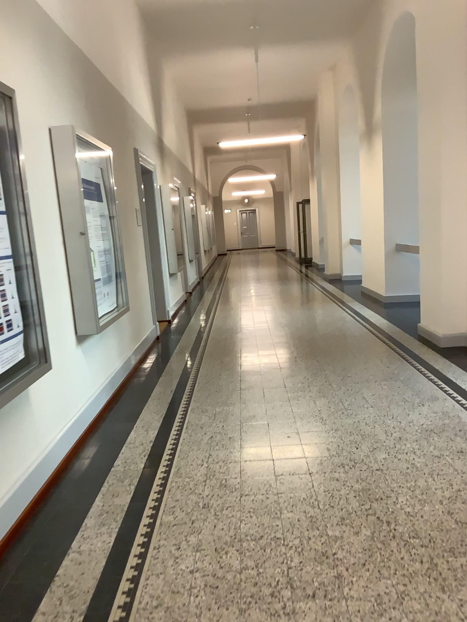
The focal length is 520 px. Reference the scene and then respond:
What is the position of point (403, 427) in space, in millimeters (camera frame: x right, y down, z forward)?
(1146, 802, 3514)

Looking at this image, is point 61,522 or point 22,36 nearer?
point 61,522

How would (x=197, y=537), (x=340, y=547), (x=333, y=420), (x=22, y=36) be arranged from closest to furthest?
(x=340, y=547), (x=197, y=537), (x=22, y=36), (x=333, y=420)

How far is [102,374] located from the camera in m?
4.37

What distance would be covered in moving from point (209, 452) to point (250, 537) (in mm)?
982

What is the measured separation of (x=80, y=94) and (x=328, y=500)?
3.74 metres

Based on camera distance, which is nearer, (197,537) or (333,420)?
(197,537)

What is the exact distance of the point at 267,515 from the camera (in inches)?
102

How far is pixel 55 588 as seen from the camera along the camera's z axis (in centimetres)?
216

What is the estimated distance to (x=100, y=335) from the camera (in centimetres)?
433

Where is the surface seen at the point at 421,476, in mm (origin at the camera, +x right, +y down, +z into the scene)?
(1022, 918, 2850)

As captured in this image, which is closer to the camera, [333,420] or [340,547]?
[340,547]

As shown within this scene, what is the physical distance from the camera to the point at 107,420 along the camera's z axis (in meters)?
4.07

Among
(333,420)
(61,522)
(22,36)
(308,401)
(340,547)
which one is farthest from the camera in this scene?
(308,401)

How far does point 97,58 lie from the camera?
4895 mm

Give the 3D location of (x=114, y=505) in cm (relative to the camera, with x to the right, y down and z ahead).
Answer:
(-64, 105, 278)

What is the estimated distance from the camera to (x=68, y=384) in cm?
353

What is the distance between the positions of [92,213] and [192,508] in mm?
2507

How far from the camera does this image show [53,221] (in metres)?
3.47

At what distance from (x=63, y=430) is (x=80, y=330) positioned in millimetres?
752

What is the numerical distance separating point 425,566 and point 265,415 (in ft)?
6.17

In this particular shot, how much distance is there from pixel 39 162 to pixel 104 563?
244 cm

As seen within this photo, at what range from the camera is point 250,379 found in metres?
4.80
